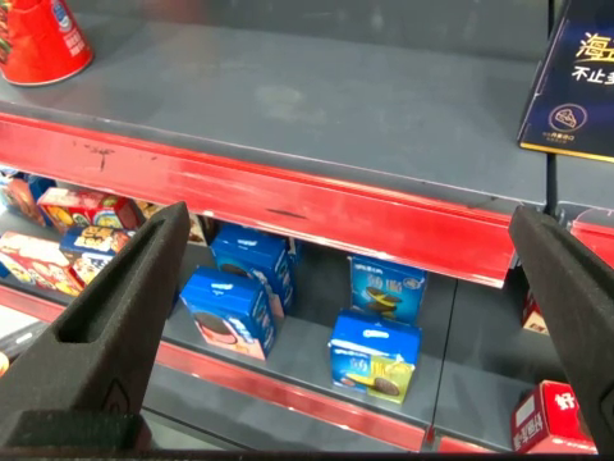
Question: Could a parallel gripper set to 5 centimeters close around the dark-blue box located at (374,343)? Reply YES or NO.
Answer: NO

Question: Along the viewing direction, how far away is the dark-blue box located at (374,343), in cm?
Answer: About 49.6 centimeters.

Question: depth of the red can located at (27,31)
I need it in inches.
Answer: The red can located at (27,31) sits about 11.6 inches away.

